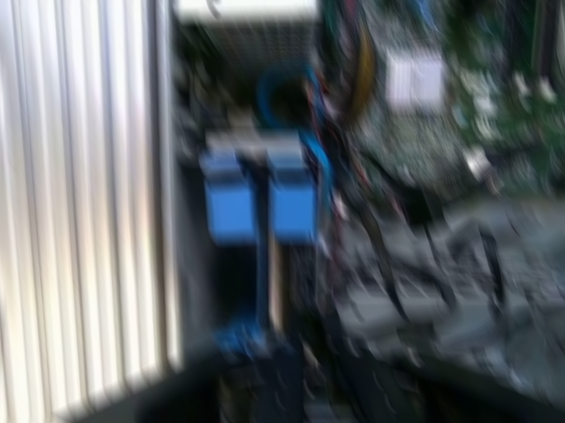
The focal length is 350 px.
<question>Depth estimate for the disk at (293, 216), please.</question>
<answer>16.6 cm</answer>
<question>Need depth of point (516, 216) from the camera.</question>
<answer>29.5 cm</answer>
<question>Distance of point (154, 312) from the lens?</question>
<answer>34.1 cm</answer>
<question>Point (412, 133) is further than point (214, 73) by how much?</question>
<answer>10.4 cm</answer>
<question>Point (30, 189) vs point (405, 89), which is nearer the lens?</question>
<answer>Point (405, 89)</answer>
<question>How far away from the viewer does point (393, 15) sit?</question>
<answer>28.0 cm</answer>
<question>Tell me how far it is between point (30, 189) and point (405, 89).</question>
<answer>35.6 cm</answer>
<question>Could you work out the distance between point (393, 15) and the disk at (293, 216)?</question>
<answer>21.6 cm</answer>
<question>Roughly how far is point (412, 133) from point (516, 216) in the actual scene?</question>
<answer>11.4 cm</answer>
